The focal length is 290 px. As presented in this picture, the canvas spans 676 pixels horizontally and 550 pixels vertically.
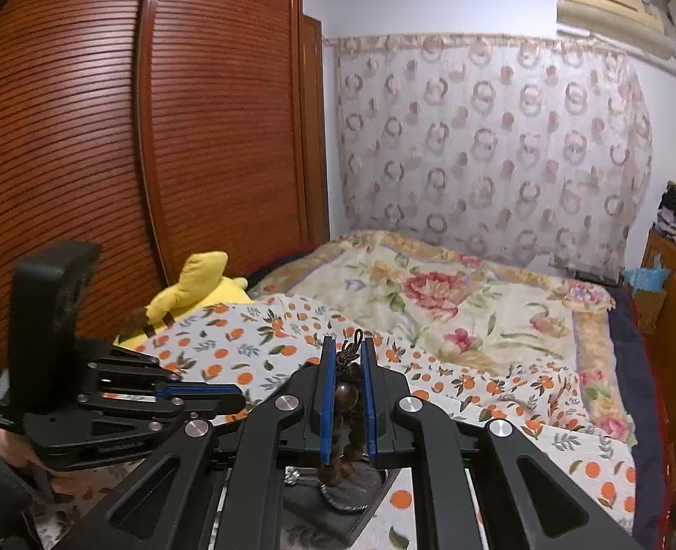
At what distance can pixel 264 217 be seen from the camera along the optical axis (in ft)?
3.77

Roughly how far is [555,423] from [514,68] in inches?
75.46

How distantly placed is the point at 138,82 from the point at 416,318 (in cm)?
112.7

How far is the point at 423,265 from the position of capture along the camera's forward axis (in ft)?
4.05

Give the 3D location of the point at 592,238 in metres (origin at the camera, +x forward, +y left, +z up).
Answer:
(1.335, -1.638, 0.237)

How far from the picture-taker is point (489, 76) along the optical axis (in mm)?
1345

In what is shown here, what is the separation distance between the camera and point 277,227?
1.22 meters

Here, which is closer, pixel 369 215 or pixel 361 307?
pixel 361 307

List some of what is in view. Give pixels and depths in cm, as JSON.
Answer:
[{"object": "floral quilt", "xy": [444, 297], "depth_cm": 99.6}]

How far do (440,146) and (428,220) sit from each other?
536mm

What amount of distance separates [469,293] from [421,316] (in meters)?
0.26

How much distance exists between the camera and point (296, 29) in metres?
0.94

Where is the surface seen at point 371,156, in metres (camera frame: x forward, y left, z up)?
(2.041, -0.242, 0.882)

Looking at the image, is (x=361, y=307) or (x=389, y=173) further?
(x=389, y=173)

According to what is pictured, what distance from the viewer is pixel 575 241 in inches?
56.11

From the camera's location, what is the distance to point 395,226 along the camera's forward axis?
85.18 inches

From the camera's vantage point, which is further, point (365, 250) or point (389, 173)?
point (389, 173)

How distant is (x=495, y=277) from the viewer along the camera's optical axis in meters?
1.09
